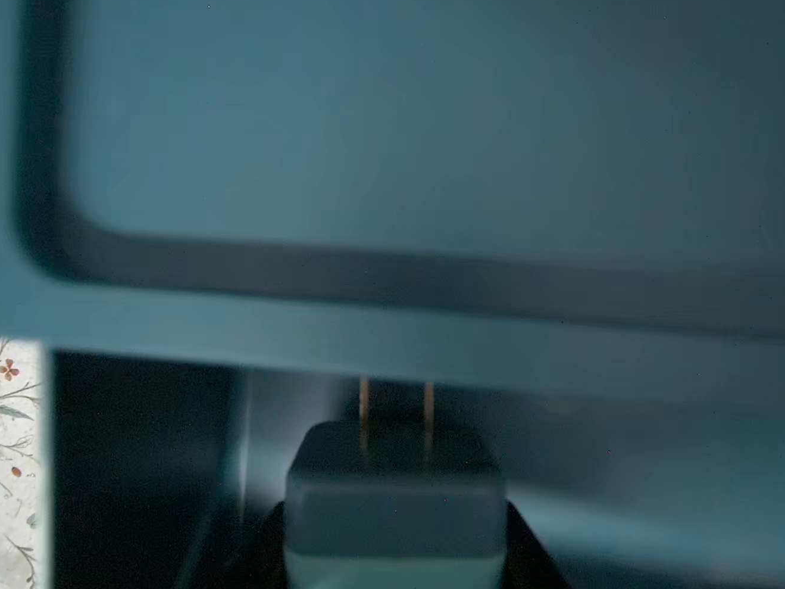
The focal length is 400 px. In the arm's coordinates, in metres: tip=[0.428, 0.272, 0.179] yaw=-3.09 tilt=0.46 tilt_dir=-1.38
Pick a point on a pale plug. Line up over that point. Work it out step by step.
Pale plug: at (393, 538)
Spot straight below the gripper: (403, 524)
Error right in the picture ≈ 0.001 m
Error up in the picture ≈ 0.012 m (measured parallel to the ground, though from here the point appears below the landing spot)
Picture right, in the arm's axes = (cos(yaw), sin(yaw)) = (cos(-3.09), sin(-3.09)) = (-0.999, -0.052)
Picture up, in the arm's axes = (-sin(yaw), cos(yaw)) = (0.052, -0.999)
Move = error right × picture right + error up × picture up = 0.001 × (-0.999, -0.052) + 0.012 × (0.052, -0.999) = (0.000, -0.012) m
Target = tip + move = (0.428, 0.272) + (0.000, -0.012) = (0.428, 0.260) m
Distance to move = √(0.000² + (-0.012)²) = 0.012 m
Lined up to begin with (within 0.02 m)? 0.012 < 0.02, so yes
